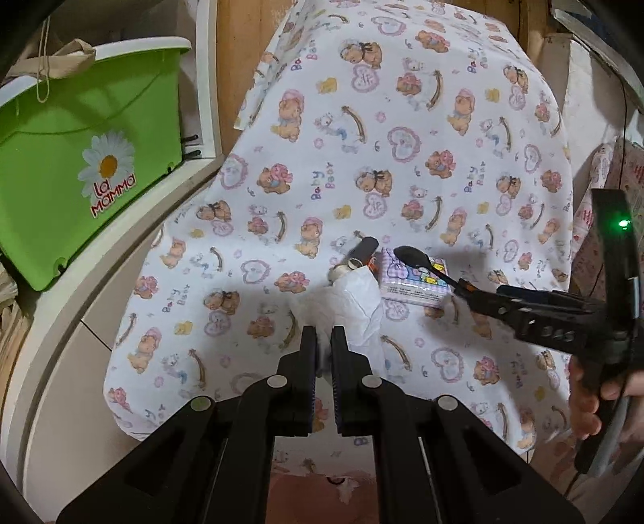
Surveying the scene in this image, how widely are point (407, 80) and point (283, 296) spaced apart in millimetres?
237

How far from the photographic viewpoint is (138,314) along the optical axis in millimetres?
200

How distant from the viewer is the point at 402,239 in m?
0.265

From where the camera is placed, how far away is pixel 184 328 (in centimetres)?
19.8

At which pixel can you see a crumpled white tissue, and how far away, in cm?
(354, 300), 15.4 cm

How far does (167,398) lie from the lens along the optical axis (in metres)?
0.149

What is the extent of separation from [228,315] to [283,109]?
0.192m

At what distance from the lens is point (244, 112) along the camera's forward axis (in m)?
0.359

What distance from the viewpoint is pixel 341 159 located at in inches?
8.64

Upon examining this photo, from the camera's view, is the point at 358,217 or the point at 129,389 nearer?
the point at 129,389

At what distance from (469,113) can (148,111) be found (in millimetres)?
446

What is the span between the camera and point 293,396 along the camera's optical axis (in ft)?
0.231

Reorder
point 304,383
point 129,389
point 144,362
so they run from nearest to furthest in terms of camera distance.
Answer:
point 304,383
point 129,389
point 144,362

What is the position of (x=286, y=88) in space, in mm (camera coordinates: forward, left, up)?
(172, 30, 157)

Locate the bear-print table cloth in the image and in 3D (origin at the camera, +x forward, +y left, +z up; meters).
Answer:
(403, 133), at (0.200, -0.078, 0.128)

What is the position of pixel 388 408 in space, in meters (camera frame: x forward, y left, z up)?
(0.061, -0.019, -0.040)

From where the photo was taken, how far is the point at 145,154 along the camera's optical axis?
1.006ft

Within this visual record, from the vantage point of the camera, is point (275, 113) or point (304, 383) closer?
point (304, 383)

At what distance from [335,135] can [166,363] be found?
0.253 meters

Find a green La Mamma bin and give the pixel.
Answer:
(81, 161)
